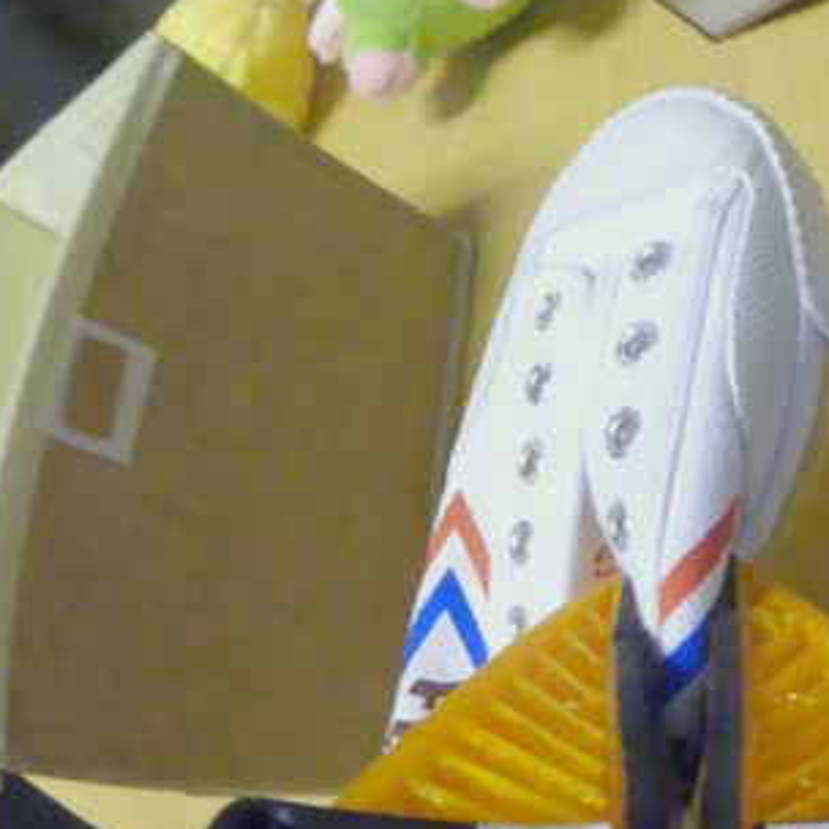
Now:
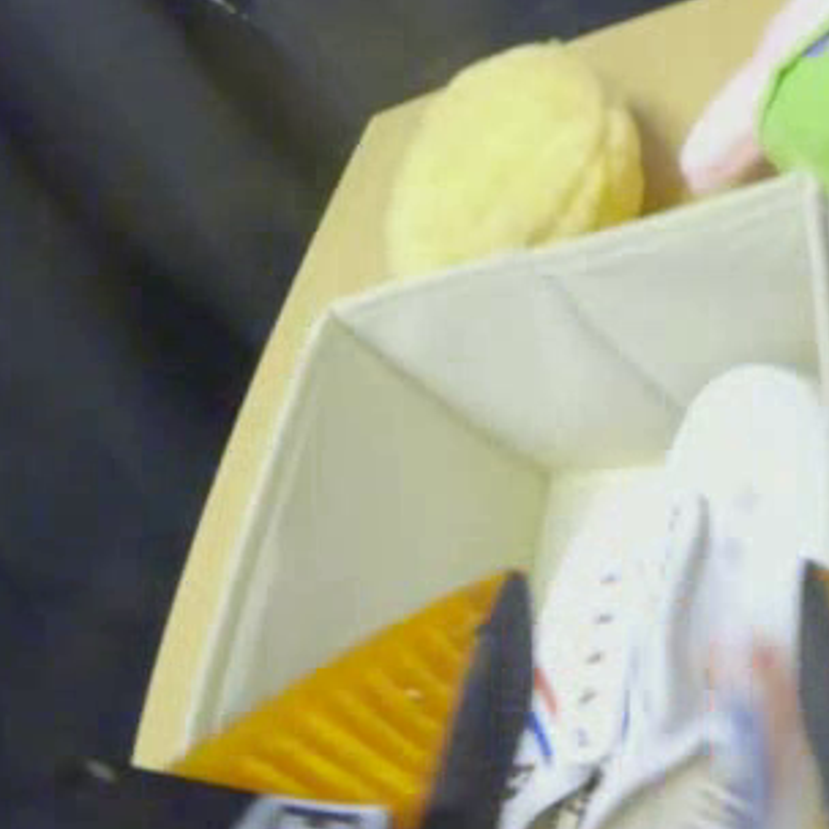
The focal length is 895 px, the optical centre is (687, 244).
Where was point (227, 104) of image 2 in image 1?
[68, 55]
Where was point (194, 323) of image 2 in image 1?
hidden
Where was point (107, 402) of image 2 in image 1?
out of view
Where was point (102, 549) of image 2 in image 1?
out of view
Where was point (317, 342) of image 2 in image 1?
out of view
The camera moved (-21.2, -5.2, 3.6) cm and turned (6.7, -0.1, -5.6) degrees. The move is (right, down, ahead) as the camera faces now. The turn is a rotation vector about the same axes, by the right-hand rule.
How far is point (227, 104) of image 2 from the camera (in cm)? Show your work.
In image 1: (68, 55)
Lens distortion: too large to triangulate
Depth by eye: about 85.0 cm
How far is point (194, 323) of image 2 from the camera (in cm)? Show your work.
In image 1: hidden, so can't triangulate
Depth by eye: about 80.9 cm
